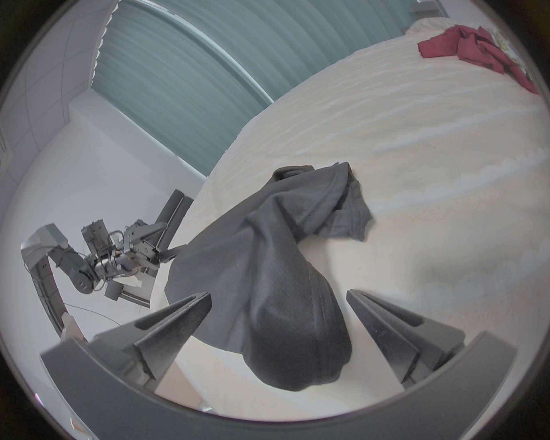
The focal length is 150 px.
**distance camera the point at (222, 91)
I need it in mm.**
1174 mm.

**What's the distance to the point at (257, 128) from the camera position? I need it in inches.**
26.5 in.

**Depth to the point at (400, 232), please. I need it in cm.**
8.8 cm.

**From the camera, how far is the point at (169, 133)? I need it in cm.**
158.9 cm.

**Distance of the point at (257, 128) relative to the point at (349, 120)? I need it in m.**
0.594 m.

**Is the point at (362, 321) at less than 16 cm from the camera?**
Yes.

